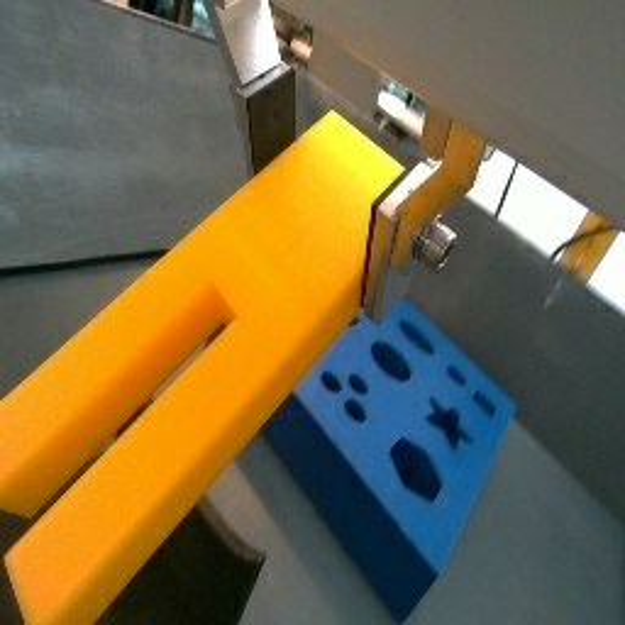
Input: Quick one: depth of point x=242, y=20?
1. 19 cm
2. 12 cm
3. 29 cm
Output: 2. 12 cm
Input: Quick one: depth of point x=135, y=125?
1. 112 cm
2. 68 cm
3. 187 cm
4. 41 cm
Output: 4. 41 cm
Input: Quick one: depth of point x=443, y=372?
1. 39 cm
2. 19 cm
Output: 1. 39 cm
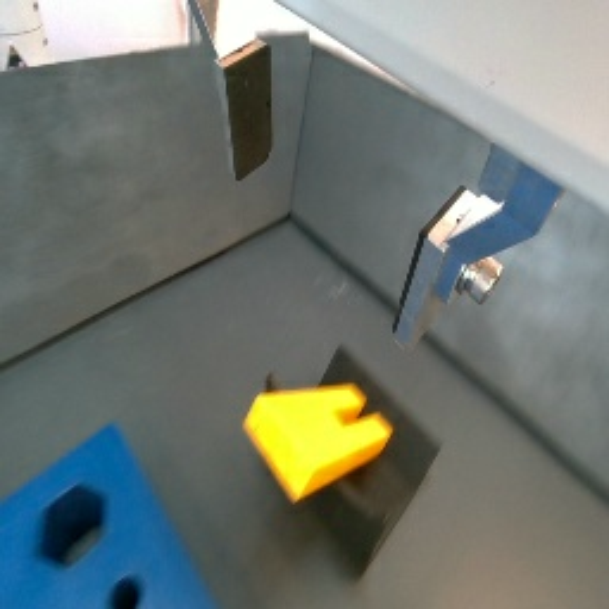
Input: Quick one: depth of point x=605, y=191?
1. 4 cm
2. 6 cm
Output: 2. 6 cm
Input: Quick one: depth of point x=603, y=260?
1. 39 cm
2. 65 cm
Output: 1. 39 cm
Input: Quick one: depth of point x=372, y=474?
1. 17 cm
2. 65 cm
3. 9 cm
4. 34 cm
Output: 4. 34 cm
